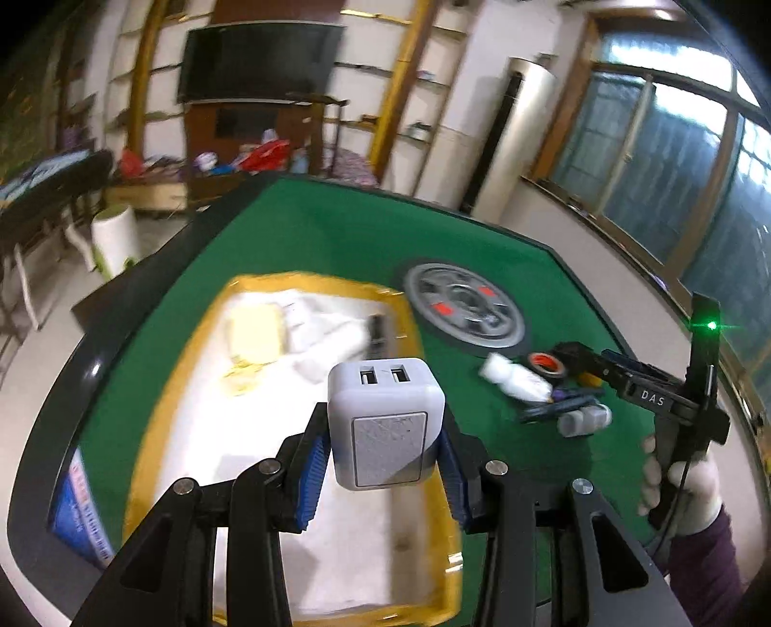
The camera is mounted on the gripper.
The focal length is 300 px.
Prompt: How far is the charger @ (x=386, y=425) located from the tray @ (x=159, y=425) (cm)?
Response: ~16.7 centimeters

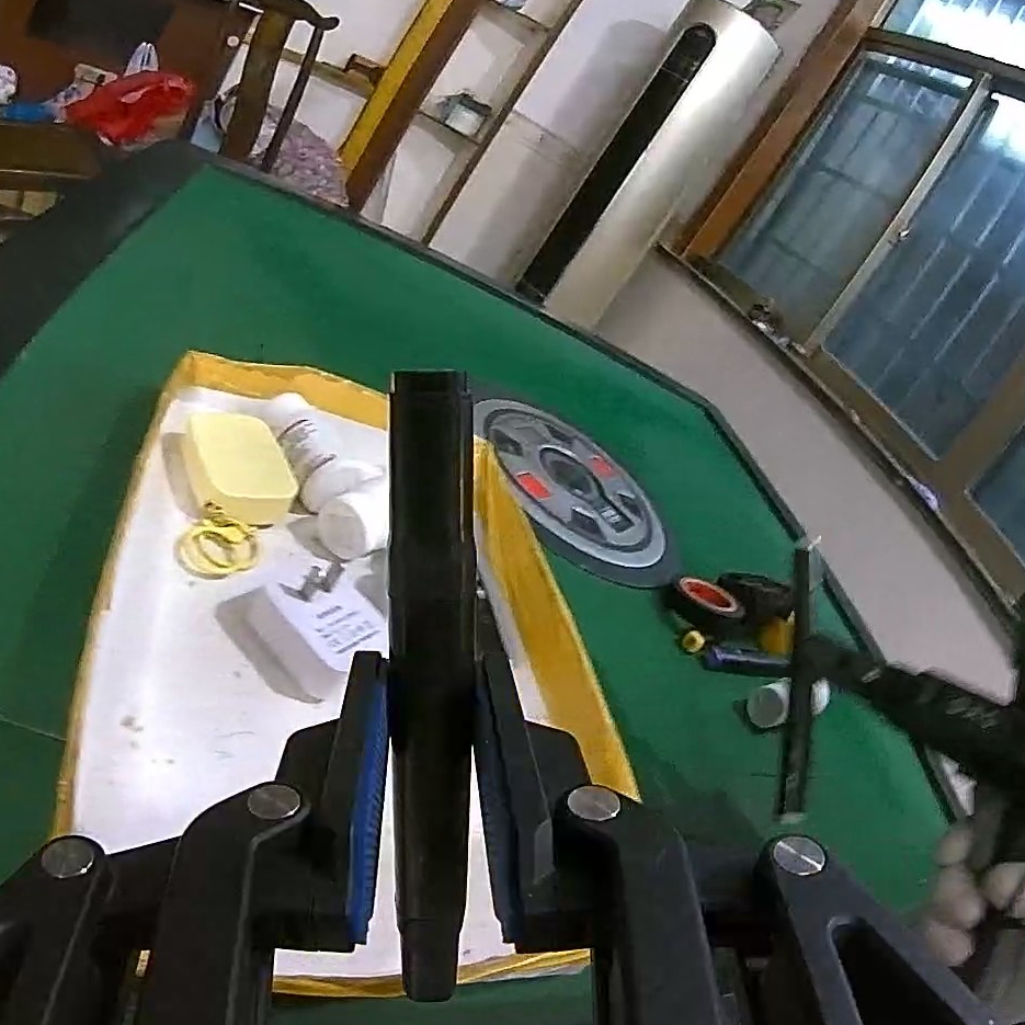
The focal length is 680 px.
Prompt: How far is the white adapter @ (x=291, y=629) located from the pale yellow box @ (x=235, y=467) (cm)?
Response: ~8.8 centimeters

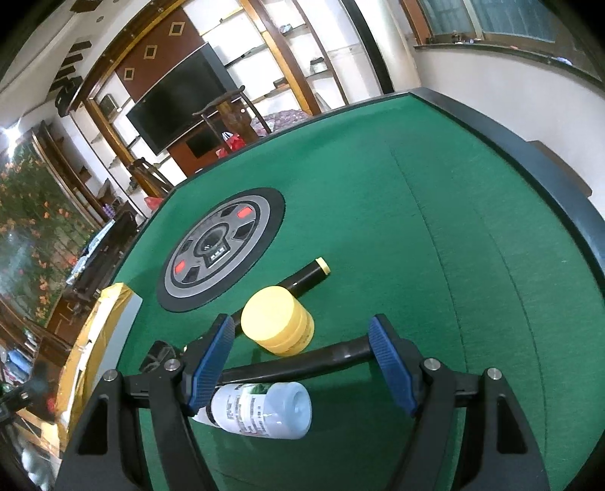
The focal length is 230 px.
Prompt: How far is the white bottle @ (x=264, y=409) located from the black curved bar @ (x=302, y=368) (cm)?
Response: ~3.5 centimeters

